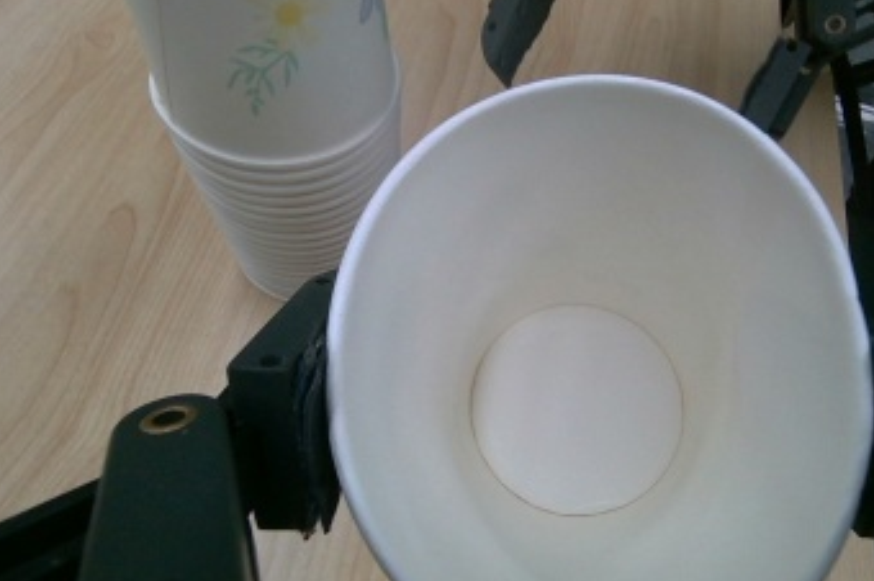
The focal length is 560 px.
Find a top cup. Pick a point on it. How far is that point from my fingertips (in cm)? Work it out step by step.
Where the fingertips would meet: at (553, 303), depth ≈ 11.2 cm
Top cup: at (271, 55), depth ≈ 13.0 cm
Ahead = object depth − fingertip depth = 13.0 − 11.2 = 1.8 cm
Right of the fingertips ≈ -6.4 cm
Down from the fingertips ≈ -5.8 cm
Distance = √(ahead² + right² + down²) = √(1.8² + (-6.4)² + (-5.8)²) = 8.8 cm
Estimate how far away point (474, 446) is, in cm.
11.7
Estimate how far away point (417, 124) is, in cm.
29.1
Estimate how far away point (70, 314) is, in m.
0.22
